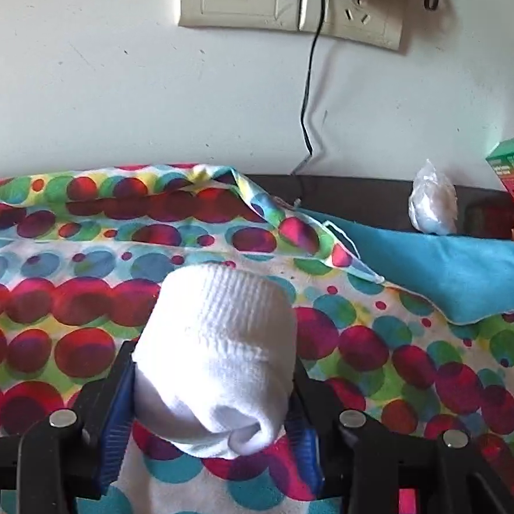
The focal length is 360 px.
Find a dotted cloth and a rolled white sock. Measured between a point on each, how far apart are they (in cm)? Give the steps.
Dotted cloth: at (50, 318), depth: about 17.5 cm
Rolled white sock: at (219, 353), depth: about 7.6 cm
Gap across the image: about 8.6 cm
Depth gap = 17.5 - 7.6 = 9.9 cm
Straight-line distance = sqrt(gap across the image^2 + depth gap^2) = sqrt(8.6^2 + 9.9^2) = 13.1 cm
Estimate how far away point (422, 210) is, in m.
0.217
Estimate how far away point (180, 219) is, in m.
0.238
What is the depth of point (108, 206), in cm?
24.6
